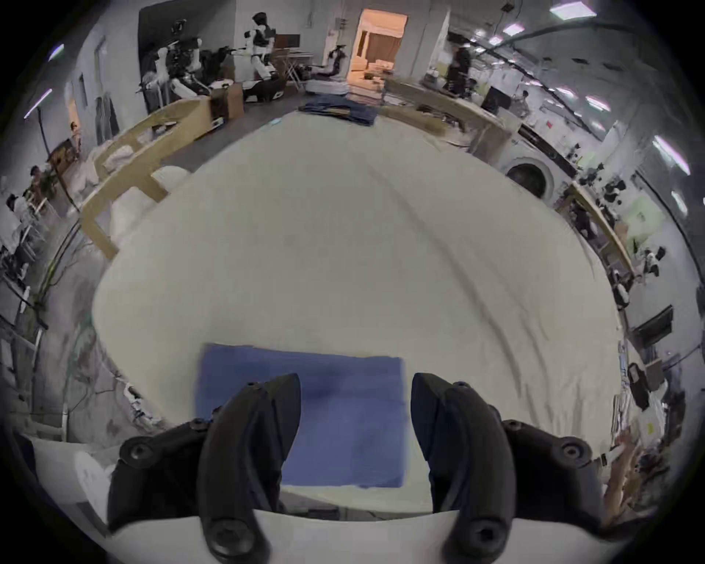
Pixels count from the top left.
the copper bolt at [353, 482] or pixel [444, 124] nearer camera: not in the image
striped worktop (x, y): striped worktop not found
proximity winner pixel [226, 183] vs pixel [290, 251]: pixel [290, 251]
farther from viewpoint pixel [494, 305] vs pixel [220, 251]: pixel [494, 305]
worktop pixel: [342, 214]
